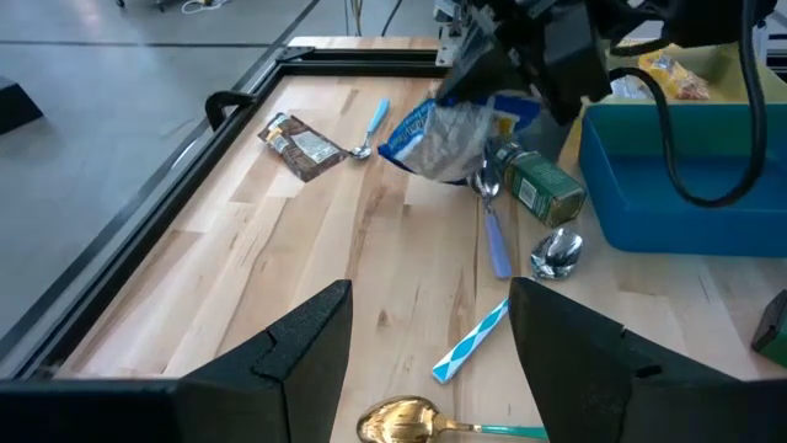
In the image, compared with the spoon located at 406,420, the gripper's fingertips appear higher.
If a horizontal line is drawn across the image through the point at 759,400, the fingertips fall above it.
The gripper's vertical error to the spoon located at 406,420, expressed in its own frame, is 18 centimeters down.
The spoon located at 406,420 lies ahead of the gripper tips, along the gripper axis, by 13 centimeters.
